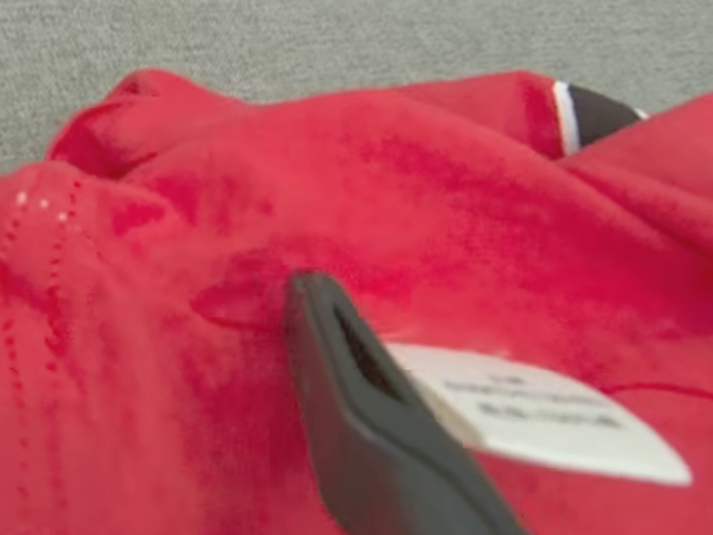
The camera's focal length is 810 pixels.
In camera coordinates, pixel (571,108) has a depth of 17 centimeters.
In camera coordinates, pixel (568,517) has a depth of 12 centimeters.
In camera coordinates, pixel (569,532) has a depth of 12 centimeters.
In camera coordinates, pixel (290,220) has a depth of 11 centimeters.
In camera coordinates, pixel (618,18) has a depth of 26 centimeters.
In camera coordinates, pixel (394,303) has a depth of 12 centimeters.
